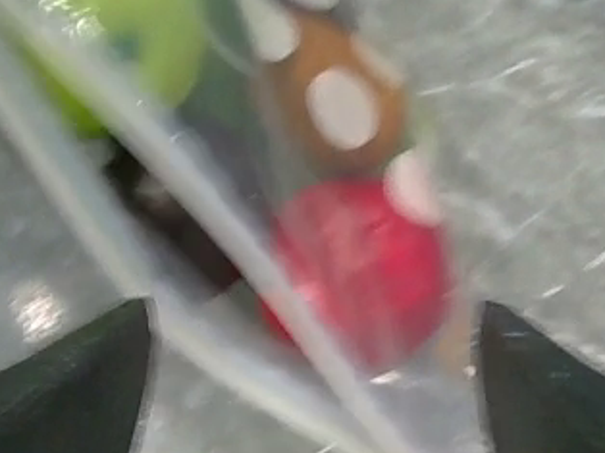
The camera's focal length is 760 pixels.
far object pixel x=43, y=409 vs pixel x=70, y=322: Pixel x=70, y=322.
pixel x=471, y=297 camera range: 14.5 in.
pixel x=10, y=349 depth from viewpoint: 14.9 in.
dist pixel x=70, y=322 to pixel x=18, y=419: 11.9 in.
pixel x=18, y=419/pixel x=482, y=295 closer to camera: Pixel x=18, y=419.
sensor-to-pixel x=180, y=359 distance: 14.5 in.
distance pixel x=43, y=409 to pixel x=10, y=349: 12.0 in.
